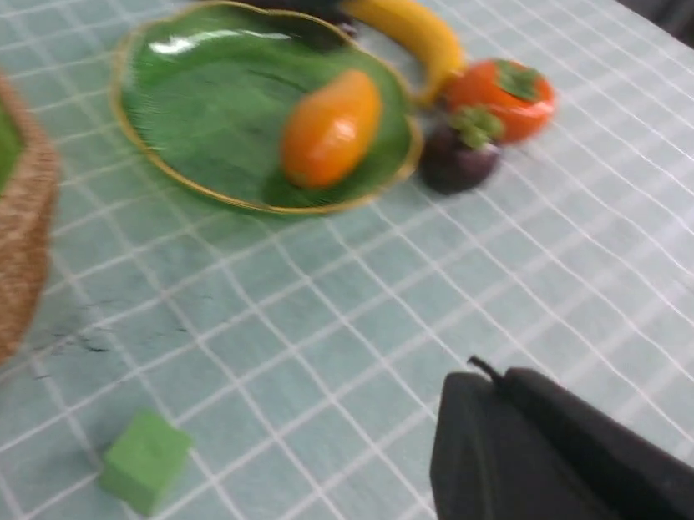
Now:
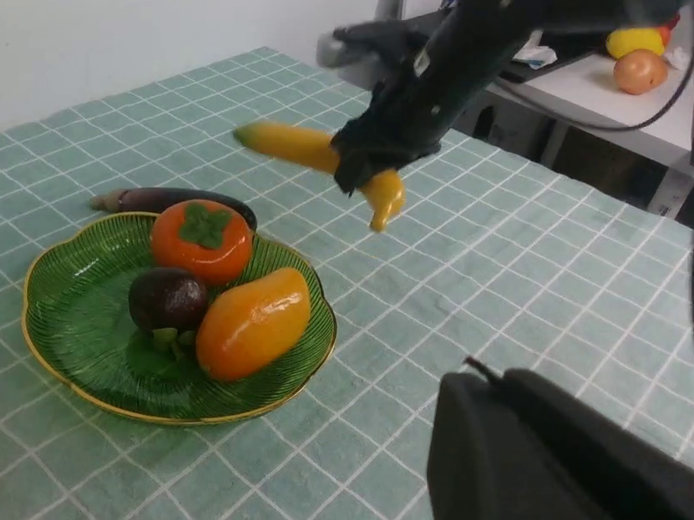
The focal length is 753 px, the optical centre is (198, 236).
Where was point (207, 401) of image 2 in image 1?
[275, 195]
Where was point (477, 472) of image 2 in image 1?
on the gripper
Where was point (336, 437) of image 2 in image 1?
[392, 249]
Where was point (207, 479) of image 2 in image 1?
[263, 263]
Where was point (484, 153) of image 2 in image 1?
[609, 8]
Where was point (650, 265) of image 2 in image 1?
out of view
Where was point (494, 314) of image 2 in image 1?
[578, 169]
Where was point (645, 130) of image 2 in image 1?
out of view
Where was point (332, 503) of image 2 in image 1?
[377, 304]
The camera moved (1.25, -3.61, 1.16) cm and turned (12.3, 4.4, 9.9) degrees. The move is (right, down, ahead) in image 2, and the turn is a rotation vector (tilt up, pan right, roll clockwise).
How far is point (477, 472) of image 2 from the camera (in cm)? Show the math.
Match in image 1: it moves with the camera, so can't triangulate
Estimated depth ≈ 9.1 cm
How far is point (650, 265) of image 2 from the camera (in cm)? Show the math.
Match in image 1: out of view, so can't triangulate
Estimated depth ≈ 77.3 cm
